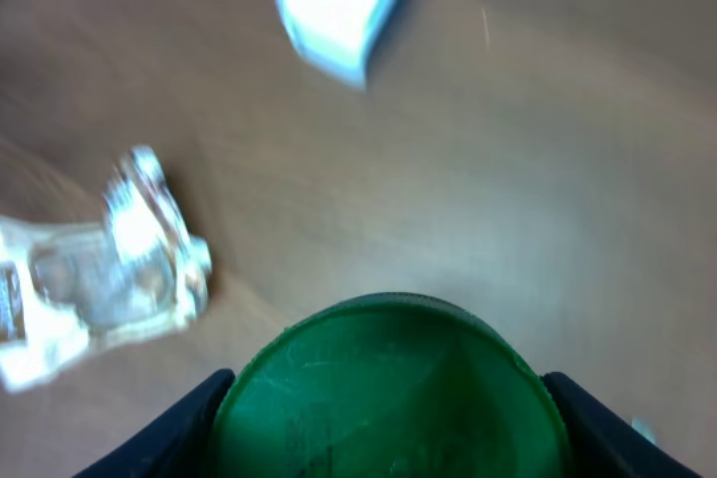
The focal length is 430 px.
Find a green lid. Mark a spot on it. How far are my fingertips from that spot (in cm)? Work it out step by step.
Where the fingertips would meet: at (401, 395), depth ~ 9.5 cm
Green lid: at (389, 391), depth ~ 7.2 cm
Forward = object depth - fingertip depth = 7.2 - 9.5 = -2.3 cm
Right of the fingertips ~ -0.2 cm
Down from the fingertips ~ -0.9 cm
Straight-line distance = sqrt(forward**2 + right**2 + down**2) = sqrt((-2.3)**2 + (-0.2)**2 + (-0.9)**2) = 2.5 cm
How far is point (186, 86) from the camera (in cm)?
43.9
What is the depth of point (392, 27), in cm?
43.3
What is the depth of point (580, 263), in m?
0.378
